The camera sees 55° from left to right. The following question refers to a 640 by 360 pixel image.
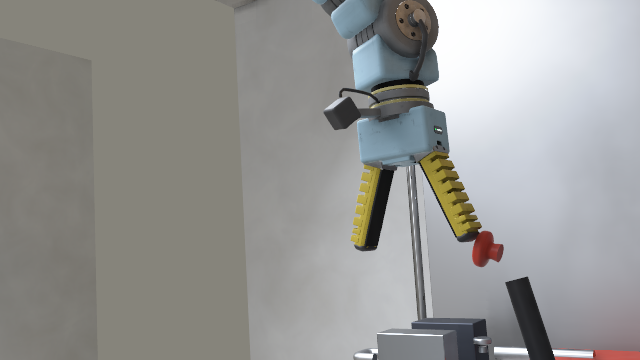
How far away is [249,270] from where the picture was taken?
3357 mm

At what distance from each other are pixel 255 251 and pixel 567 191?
7.909ft

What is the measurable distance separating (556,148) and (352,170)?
1.926 metres

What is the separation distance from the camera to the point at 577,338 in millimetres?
1073

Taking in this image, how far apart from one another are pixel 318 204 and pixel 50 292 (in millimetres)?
2118

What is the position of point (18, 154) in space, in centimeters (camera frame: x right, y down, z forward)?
(-197.0, -16.7, 399.3)

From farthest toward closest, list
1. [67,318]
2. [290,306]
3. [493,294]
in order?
1. [67,318]
2. [290,306]
3. [493,294]

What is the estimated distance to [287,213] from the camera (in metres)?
3.231

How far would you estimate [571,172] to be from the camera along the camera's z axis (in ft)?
3.587

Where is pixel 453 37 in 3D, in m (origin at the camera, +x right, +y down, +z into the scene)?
(0.270, -0.288, 1.235)

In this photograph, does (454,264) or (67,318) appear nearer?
(454,264)

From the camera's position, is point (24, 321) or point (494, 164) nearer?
point (494, 164)

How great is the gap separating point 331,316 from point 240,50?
157.1 centimetres

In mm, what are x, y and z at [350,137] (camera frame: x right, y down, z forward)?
(151, -211, 3035)

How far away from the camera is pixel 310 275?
10.255 ft

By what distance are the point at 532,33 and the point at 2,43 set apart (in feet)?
12.515

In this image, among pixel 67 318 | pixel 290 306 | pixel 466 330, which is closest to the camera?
pixel 466 330

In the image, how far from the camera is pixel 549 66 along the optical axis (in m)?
1.125

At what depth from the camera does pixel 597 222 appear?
1065 mm

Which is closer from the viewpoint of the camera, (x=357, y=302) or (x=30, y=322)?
(x=357, y=302)

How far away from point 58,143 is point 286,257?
2041mm

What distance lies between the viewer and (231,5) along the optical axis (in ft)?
11.440

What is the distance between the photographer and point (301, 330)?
10.298 ft
